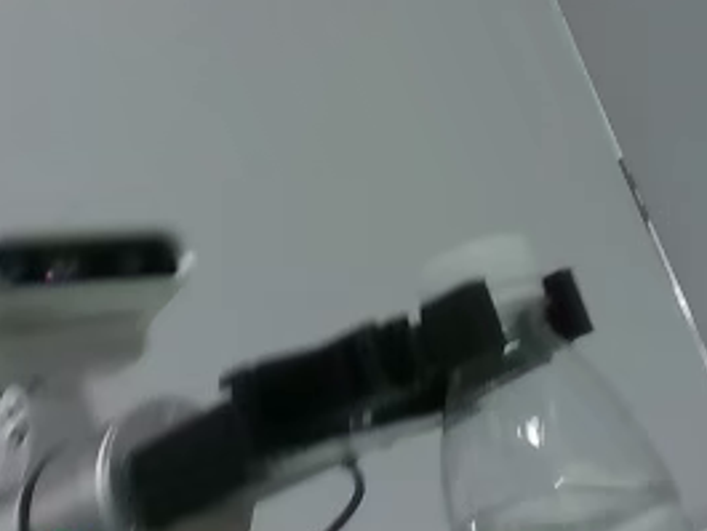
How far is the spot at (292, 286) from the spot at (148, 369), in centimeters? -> around 9.6 cm
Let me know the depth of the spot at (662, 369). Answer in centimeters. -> around 102.1 cm
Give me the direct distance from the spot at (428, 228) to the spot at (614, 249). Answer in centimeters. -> around 12.6 cm
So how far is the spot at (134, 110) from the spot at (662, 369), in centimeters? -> around 36.8 cm
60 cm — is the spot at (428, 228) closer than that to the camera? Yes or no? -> no
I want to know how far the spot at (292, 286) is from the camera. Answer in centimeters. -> around 95.1 cm
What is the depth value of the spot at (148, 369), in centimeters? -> around 92.4 cm
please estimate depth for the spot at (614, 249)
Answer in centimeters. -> around 101.5 cm
